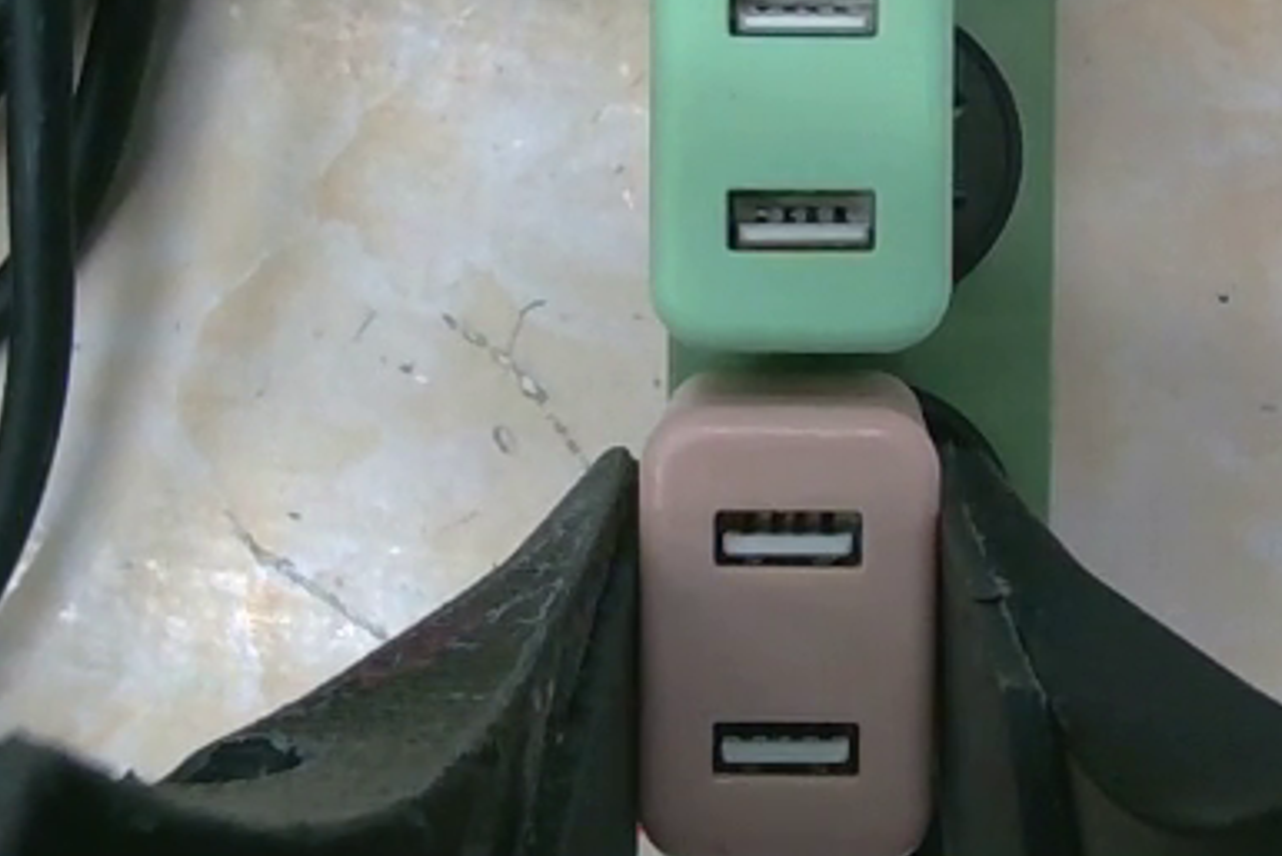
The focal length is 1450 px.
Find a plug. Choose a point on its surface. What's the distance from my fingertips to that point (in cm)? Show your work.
Where the fingertips would meet: pixel (805, 475), depth ≈ 14.9 cm
Plug: pixel (797, 34), depth ≈ 11.9 cm
Ahead = object depth - fingertip depth = 11.9 - 14.9 = -3.0 cm
Right of the fingertips ≈ 0.0 cm
Down from the fingertips ≈ -4.0 cm
Total distance = √(ahead² + right² + down²) = √((-3.0)² + 0.0² + (-4.0)²) = 5.0 cm
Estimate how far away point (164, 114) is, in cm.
19.1
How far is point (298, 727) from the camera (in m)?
0.078
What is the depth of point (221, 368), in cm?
19.2
